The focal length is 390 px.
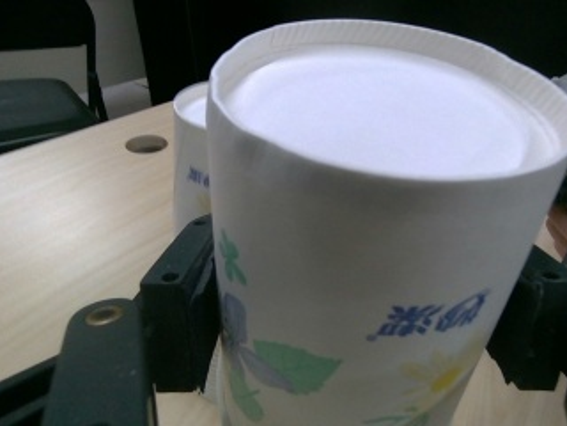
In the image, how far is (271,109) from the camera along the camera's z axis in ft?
0.201

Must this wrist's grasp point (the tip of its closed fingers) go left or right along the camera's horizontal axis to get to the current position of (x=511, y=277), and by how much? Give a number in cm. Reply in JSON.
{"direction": "right", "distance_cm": 2.0}

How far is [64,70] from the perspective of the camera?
142.5 centimetres

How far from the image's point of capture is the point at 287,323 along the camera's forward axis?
60 millimetres

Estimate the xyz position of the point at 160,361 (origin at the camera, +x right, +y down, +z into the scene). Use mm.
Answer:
(-23, 28, 73)

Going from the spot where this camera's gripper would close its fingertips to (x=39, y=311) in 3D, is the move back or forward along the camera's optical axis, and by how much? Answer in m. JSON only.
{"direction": "forward", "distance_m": 0.169}

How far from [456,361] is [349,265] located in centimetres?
3.1

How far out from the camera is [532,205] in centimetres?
4.9

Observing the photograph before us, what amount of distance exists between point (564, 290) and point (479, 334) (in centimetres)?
1.9

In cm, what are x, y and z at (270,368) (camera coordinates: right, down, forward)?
(-0.2, 2.7, 6.8)

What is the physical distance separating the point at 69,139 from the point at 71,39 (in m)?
0.593

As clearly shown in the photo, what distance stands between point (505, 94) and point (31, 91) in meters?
1.316

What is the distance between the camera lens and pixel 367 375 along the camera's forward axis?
6.2cm

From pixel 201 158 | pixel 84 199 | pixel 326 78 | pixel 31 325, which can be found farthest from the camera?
pixel 84 199

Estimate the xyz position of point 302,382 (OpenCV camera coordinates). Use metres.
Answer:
(0.003, 0.029, 0.066)

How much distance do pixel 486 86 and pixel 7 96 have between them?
1293 millimetres

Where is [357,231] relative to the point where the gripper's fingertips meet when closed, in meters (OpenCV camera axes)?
(-0.007, -0.005, -0.065)

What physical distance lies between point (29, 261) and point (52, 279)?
3.0 centimetres

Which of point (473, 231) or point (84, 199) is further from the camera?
point (84, 199)

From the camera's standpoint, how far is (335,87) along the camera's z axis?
67 millimetres

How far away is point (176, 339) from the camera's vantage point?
0.234 ft

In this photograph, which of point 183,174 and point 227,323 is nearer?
point 227,323

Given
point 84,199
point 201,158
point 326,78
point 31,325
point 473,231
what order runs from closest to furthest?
point 473,231 → point 326,78 → point 201,158 → point 31,325 → point 84,199

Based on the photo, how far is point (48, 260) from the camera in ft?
1.057

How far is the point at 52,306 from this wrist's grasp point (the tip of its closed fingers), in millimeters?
259

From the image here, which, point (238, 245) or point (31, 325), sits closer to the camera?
point (238, 245)

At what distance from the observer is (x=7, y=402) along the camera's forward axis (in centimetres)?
6.3
